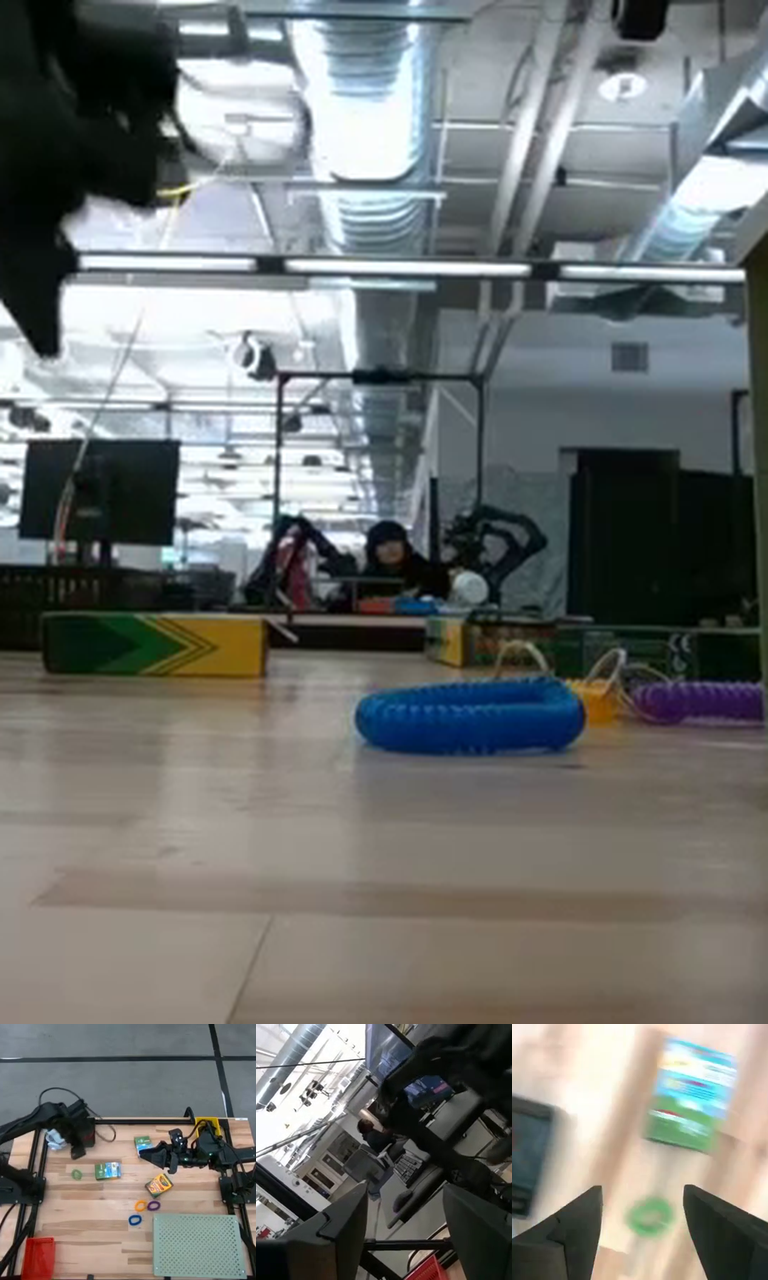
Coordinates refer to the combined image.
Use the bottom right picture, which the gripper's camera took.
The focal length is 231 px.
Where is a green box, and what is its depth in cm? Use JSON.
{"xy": [690, 1096], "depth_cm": 24.5}
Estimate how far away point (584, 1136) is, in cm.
26.8
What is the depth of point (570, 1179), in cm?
27.2
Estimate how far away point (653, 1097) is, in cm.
26.8
